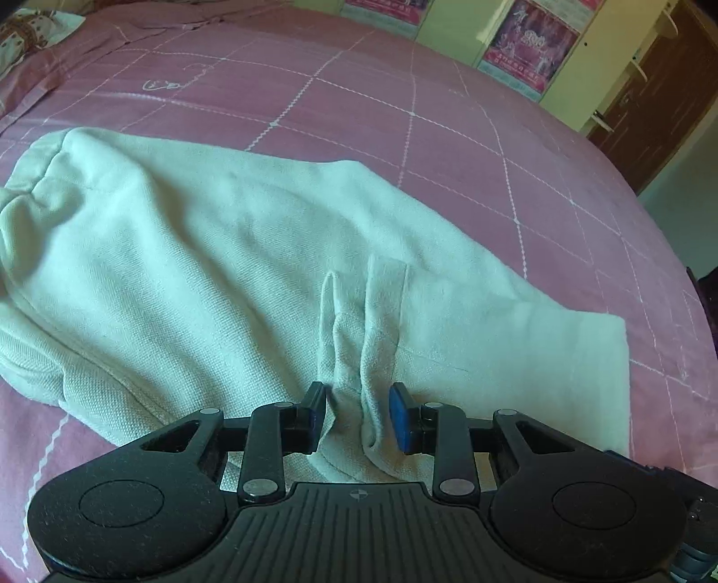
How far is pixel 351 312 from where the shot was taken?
19.6 cm

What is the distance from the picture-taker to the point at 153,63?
1.100 ft

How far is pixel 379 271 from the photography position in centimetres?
21.8

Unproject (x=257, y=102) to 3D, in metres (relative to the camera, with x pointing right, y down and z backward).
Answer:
(-0.121, -0.251, -0.336)

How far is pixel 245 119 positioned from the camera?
0.312 metres

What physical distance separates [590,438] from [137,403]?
0.972 feet

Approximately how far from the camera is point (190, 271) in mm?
167

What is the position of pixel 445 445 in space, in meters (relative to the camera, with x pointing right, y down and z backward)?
(0.023, 0.035, -0.080)

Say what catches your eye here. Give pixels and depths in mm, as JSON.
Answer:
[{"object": "pink bedspread", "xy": [493, 148], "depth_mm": 450}]

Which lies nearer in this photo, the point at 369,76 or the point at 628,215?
the point at 369,76

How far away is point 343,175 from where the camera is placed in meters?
0.269

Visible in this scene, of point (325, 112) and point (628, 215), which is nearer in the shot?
point (325, 112)

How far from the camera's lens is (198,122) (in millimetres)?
292

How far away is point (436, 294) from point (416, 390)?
2.94 inches

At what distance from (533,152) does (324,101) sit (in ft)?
1.311

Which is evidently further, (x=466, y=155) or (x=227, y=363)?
(x=466, y=155)

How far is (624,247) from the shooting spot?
48.4 cm

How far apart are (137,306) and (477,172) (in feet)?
1.337
